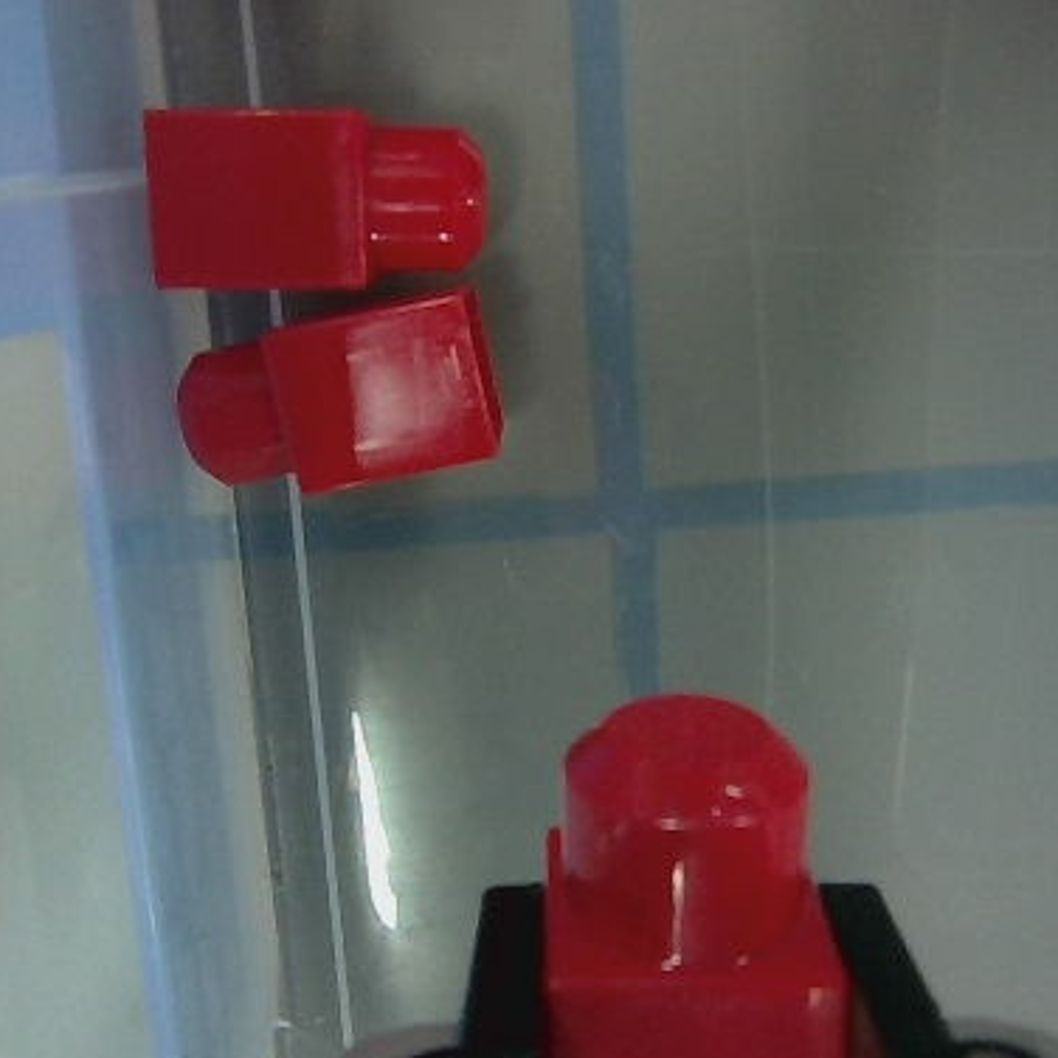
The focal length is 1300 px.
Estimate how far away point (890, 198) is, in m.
0.271
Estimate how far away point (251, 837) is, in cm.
29.5
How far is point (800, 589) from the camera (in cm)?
29.0
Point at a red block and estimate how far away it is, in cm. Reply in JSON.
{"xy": [268, 198], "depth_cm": 22.7}
